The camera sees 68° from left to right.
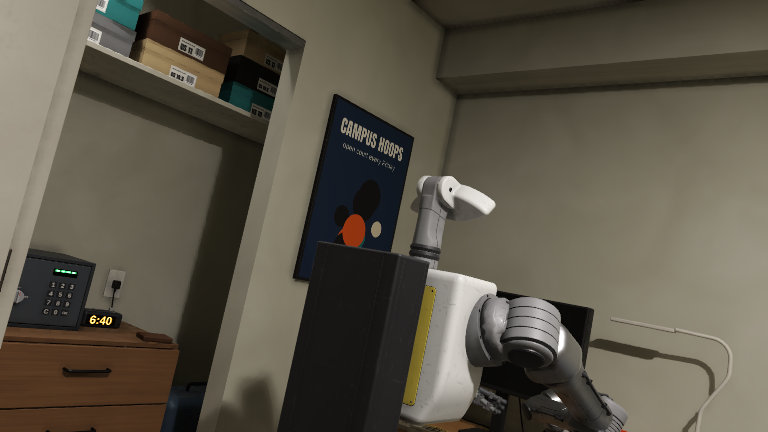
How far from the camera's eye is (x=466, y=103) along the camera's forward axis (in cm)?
282.6

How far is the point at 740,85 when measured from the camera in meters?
2.09

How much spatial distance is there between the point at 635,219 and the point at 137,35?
2029 millimetres

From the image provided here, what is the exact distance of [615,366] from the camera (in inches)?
84.15

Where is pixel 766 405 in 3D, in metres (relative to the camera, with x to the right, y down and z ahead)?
(1.224, 0.606, 1.834)

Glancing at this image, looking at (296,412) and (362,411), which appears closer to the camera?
(362,411)

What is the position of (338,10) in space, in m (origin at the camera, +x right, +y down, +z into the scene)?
(-0.175, -0.789, 2.201)

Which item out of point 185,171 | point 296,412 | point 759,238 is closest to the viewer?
point 296,412

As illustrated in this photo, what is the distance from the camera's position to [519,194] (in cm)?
253.8

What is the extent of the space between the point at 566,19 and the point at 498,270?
1.09 metres

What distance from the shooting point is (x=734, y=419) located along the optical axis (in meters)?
1.88

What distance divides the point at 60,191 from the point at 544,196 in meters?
1.95

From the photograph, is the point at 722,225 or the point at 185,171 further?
the point at 185,171

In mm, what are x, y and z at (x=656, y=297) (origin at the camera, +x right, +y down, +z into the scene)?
(999, 299, 2103)

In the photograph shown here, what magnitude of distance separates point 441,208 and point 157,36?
4.874 ft

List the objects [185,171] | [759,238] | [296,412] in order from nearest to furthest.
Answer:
[296,412], [759,238], [185,171]

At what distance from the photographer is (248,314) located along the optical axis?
199.4 cm

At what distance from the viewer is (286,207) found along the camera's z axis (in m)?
2.08

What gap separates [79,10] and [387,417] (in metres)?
1.35

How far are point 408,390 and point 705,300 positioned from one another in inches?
57.37

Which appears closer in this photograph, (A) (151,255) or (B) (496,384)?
(B) (496,384)

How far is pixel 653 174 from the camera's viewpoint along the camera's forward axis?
220.5cm

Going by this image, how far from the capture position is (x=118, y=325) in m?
2.19
